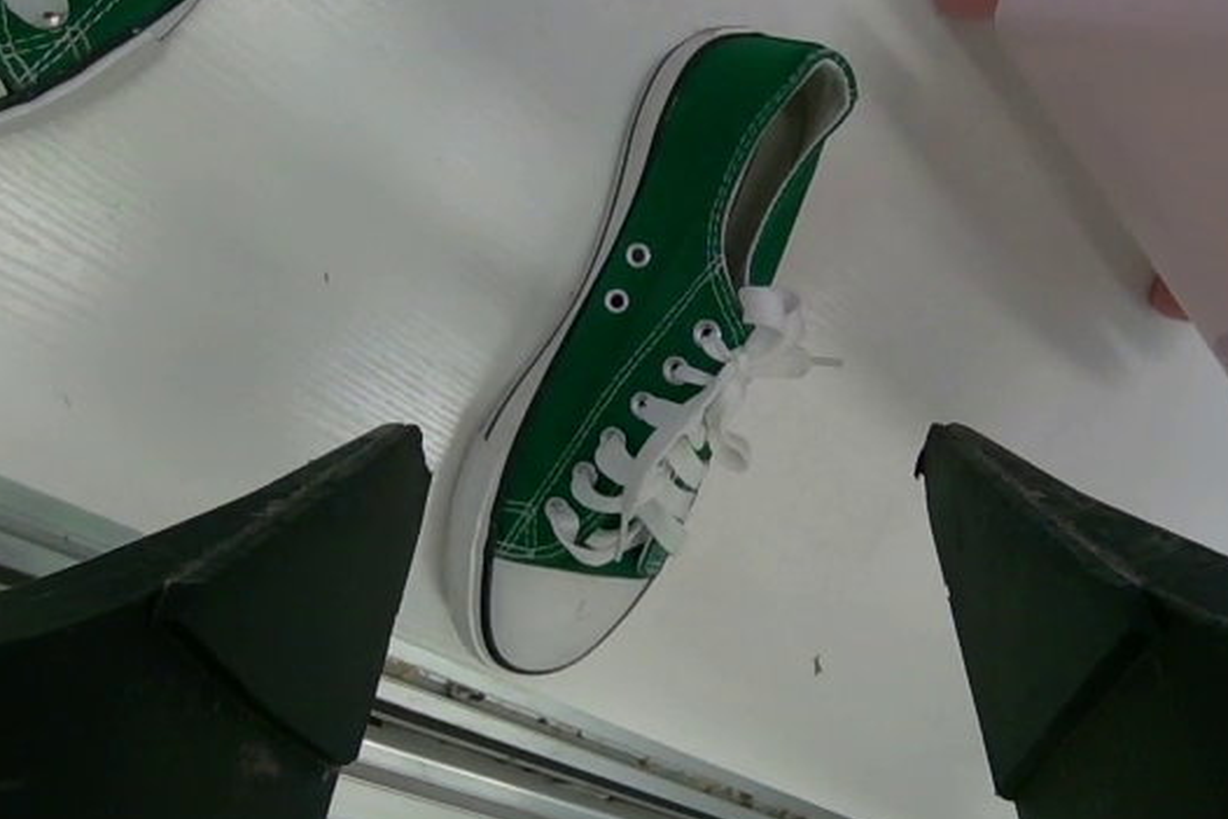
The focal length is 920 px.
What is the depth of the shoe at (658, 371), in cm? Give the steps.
Actual span: about 24.9 cm
Edge pixels: (511, 669), (818, 48)
Span in pixels = sqrt((818 - 511)^2 + (669 - 48)^2) = 693 px
Depth = focal length * actual span / span in pixels = 920 * 24.9 / 693 = 33.1 cm
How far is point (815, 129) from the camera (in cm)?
29.7
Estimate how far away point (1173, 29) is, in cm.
24.3
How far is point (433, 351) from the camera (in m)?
0.331
